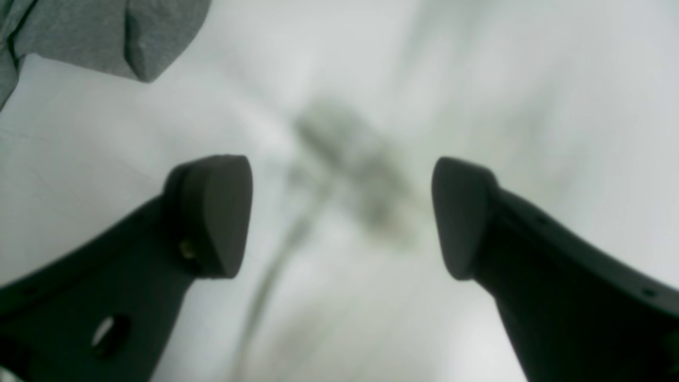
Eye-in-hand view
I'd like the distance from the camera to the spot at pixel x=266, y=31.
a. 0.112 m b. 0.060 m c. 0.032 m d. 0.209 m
d
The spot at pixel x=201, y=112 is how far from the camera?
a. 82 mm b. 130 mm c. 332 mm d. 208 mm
d
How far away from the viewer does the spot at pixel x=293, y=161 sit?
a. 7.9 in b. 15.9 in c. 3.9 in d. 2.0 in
a
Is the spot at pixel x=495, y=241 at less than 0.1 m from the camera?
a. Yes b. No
a
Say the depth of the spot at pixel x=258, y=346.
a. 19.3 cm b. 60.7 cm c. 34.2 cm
a
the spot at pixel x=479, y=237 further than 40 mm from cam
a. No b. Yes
b
